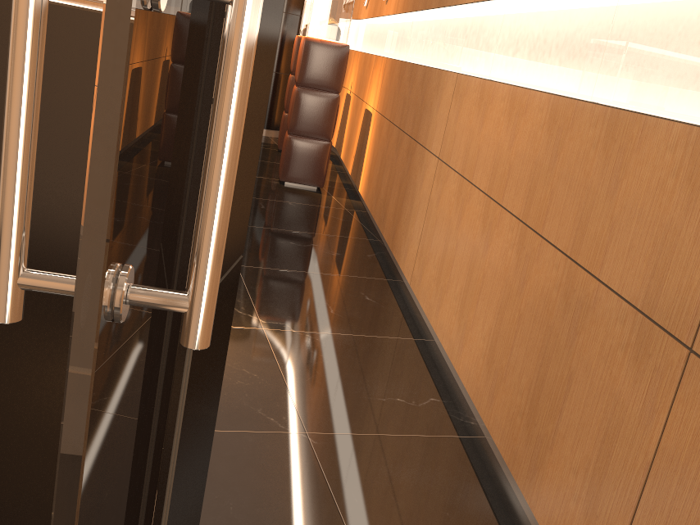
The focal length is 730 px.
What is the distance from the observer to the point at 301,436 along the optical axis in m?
2.85

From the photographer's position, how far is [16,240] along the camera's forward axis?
21.6 inches

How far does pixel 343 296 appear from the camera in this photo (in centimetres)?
451

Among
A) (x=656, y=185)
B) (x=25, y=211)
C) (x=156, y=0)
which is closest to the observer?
(x=156, y=0)

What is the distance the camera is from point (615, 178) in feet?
7.40

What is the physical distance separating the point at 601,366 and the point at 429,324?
83.3 inches

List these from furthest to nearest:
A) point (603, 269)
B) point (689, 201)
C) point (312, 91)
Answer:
point (312, 91) > point (603, 269) > point (689, 201)

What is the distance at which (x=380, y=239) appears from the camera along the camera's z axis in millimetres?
6066

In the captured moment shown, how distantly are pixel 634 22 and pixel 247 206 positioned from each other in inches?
55.9

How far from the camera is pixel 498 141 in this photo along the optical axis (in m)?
3.38

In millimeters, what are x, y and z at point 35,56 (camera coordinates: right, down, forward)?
(-226, -148, 513)

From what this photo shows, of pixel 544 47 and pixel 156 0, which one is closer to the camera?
pixel 156 0

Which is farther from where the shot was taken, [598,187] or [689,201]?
[598,187]

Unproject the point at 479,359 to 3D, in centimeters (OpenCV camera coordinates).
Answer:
(57, 42, 319)

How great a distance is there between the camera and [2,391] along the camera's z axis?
1.52 meters

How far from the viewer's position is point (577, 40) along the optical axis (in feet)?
8.83

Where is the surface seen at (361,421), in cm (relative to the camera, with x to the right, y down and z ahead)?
(5, 66, 306)

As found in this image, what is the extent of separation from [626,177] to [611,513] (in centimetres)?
96

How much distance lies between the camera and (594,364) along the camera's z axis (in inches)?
87.2

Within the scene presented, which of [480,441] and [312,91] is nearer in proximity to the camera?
[480,441]

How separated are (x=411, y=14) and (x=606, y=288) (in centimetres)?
444

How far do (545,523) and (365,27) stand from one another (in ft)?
24.7

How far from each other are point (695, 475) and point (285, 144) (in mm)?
6080
